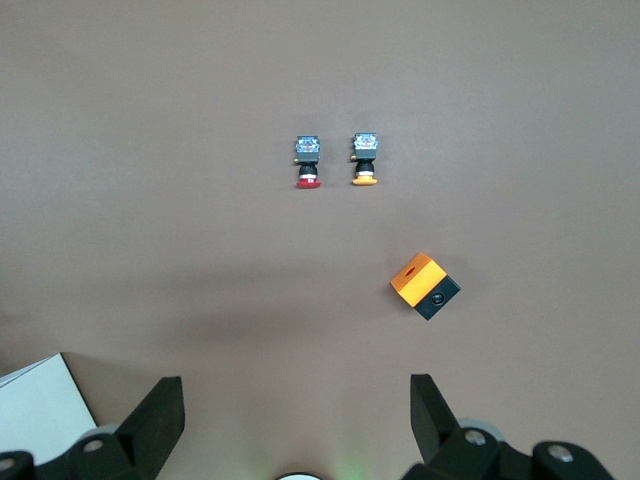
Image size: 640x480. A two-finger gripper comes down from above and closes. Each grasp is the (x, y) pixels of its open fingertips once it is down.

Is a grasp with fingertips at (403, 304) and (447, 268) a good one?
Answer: Yes

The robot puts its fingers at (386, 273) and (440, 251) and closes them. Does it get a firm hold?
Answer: No

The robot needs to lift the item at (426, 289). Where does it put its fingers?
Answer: [[399, 299], [451, 273]]

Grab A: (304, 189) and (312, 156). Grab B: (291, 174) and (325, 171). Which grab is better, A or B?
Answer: B

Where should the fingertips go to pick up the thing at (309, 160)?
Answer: [[292, 162], [325, 162]]

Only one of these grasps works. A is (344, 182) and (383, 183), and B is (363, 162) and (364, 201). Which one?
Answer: A

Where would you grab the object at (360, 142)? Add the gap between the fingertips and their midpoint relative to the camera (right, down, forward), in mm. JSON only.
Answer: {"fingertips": [[346, 159], [380, 159]], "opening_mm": 54, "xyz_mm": [65, -130, 617]}

